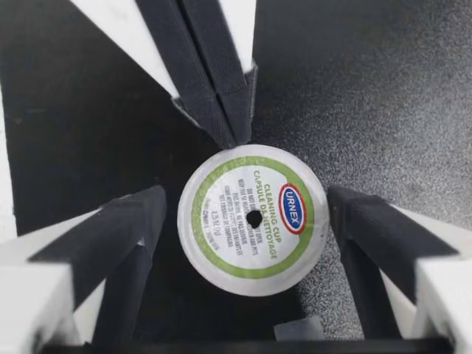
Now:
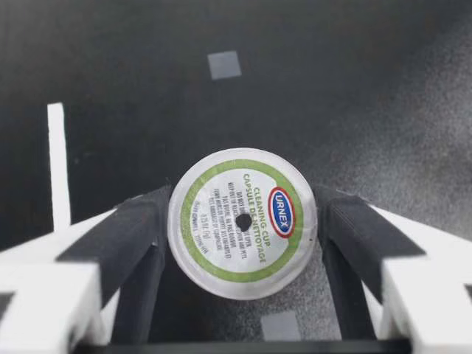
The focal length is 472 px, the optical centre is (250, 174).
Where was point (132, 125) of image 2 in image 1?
[95, 81]
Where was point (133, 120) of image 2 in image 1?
[97, 74]
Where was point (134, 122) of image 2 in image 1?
[98, 76]
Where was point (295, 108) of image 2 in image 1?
[322, 49]
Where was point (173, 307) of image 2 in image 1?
[162, 335]
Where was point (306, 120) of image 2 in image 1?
[338, 65]
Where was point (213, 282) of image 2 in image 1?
moved
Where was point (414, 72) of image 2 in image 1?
out of view
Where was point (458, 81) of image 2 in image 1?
out of view
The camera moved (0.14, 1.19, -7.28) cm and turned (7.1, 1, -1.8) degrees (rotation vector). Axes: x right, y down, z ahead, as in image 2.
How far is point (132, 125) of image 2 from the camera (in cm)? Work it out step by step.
Match in image 1: (95, 81)
Lens distortion: small
Without the rotation = (95, 81) rotated by (-7.1, -1, 1.8) degrees = (91, 135)
Disparity in x = 91 - 132 = -41 px
Pixels from centre = 91 - 250 = -159 px
Depth = (focal length × move right - pixels from centre × move ahead) / disparity = (472 × 0.14 - (-159) × (-7.28)) / (-41) = (66.08 - 1157.52) / (-41) = -1091.44 / (-41) = 26.6 cm
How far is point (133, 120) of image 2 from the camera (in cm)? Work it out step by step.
Match in image 1: (97, 74)
Lens distortion: small
Without the rotation = (97, 74) rotated by (-7.1, -1, 1.8) degrees = (93, 129)
Disparity in x = 93 - 133 = -40 px
Pixels from centre = 93 - 250 = -157 px
Depth = (focal length × move right - pixels from centre × move ahead) / disparity = (472 × 0.14 - (-157) × (-7.28)) / (-40) = (66.08 - 1142.96) / (-40) = -1076.88 / (-40) = 26.9 cm
